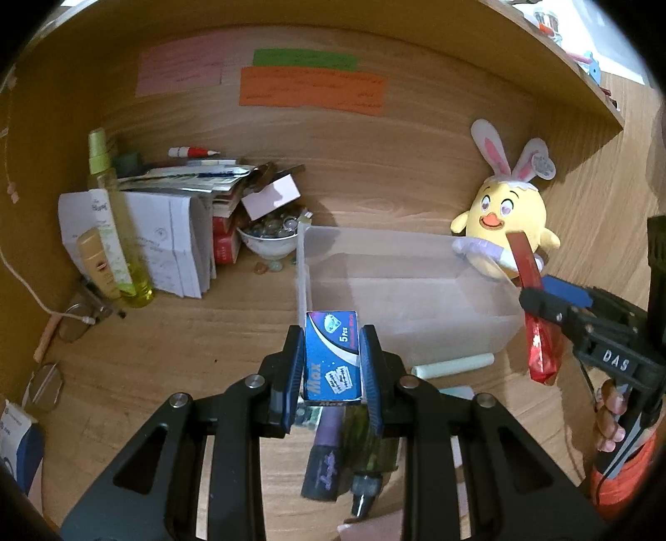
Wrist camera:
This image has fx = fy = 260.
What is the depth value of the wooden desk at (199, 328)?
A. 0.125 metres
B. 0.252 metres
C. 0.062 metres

B. 0.252 metres

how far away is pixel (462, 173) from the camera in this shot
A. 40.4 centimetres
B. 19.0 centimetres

A. 40.4 centimetres

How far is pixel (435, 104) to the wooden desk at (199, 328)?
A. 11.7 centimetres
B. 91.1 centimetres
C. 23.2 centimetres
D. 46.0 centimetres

D. 46.0 centimetres

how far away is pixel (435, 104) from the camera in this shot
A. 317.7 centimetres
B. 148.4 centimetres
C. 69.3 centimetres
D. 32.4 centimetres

D. 32.4 centimetres

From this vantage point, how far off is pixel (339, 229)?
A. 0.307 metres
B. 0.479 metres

A. 0.307 metres

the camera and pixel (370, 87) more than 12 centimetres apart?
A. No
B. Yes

B. Yes

